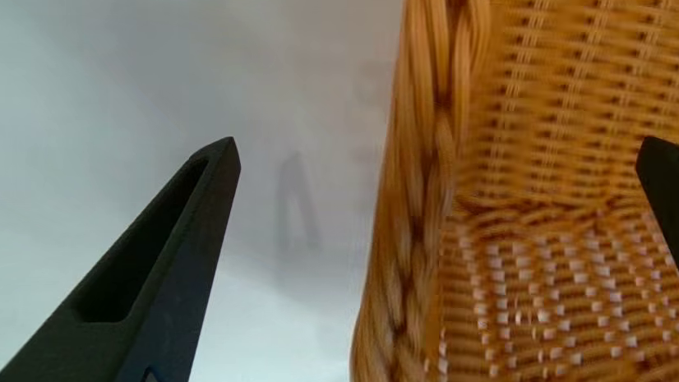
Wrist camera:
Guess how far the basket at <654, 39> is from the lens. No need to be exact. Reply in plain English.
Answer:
Looks like 7 inches.
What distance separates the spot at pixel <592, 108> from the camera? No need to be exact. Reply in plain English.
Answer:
7 inches.
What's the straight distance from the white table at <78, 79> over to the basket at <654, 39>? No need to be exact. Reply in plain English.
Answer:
It comes to 7 inches.
